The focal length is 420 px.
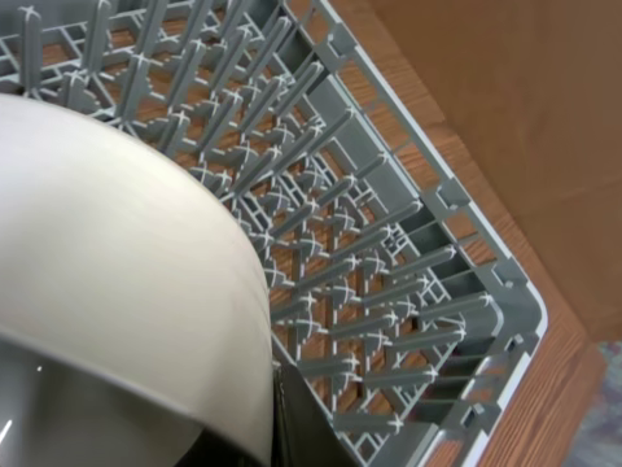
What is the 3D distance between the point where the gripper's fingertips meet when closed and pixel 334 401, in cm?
28.7

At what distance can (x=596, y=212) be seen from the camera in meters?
0.553

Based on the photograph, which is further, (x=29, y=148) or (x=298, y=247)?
(x=298, y=247)

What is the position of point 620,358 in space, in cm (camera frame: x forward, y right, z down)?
(63.2, 42.9, 17.5)

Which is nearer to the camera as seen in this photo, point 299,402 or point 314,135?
point 299,402

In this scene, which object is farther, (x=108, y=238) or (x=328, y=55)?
(x=328, y=55)

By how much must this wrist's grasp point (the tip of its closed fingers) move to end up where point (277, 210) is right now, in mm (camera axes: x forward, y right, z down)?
(294, -21, -55)

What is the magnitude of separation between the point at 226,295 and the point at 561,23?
576 mm

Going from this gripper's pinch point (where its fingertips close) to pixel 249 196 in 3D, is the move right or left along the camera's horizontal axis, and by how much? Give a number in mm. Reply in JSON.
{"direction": "left", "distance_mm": 47}

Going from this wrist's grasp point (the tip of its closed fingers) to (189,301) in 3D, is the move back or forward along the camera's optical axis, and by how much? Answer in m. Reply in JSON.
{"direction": "back", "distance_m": 0.028}

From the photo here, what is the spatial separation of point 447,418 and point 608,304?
360 millimetres

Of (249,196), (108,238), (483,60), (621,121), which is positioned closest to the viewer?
(108,238)

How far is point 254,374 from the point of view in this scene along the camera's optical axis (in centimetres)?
7.4

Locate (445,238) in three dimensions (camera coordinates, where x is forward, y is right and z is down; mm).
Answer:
(439, 133, 4)

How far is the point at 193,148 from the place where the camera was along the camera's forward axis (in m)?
0.371

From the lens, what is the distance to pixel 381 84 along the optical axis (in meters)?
0.403

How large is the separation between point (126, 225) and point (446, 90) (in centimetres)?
62.2

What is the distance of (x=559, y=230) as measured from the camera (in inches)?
23.20

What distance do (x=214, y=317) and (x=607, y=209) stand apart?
1.985 ft

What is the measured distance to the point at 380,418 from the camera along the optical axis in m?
0.308

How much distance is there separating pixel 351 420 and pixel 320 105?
30.4 centimetres

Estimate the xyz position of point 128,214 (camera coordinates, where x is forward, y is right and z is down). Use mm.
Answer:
(66, -30, -3)

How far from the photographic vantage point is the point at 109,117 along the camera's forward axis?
0.341m

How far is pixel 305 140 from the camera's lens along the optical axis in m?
0.359

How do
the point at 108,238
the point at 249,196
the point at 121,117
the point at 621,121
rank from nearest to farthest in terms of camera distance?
the point at 108,238 < the point at 121,117 < the point at 249,196 < the point at 621,121

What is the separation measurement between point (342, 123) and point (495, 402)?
26.3 centimetres

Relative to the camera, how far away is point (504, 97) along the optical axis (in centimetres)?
56.9
